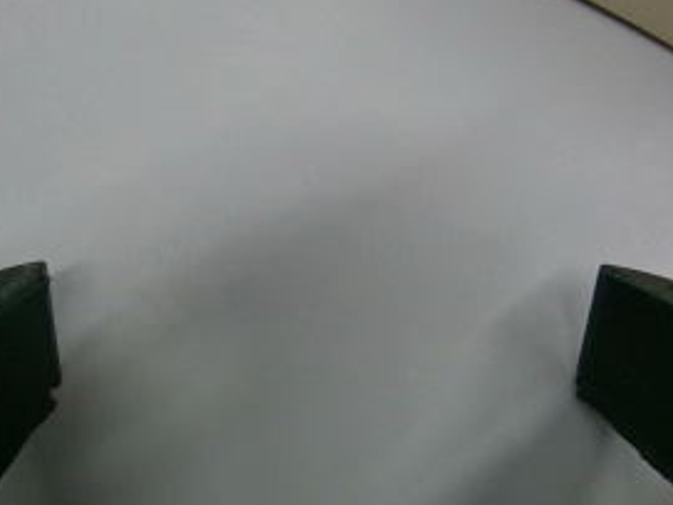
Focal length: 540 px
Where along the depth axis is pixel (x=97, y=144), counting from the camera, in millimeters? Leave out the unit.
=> 139
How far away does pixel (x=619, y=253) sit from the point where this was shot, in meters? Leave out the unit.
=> 0.146
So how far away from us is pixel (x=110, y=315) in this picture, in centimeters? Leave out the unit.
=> 12.2
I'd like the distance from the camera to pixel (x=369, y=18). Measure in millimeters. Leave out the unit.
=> 169
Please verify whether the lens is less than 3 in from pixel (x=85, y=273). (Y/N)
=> N
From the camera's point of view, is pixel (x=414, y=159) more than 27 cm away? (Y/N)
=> N
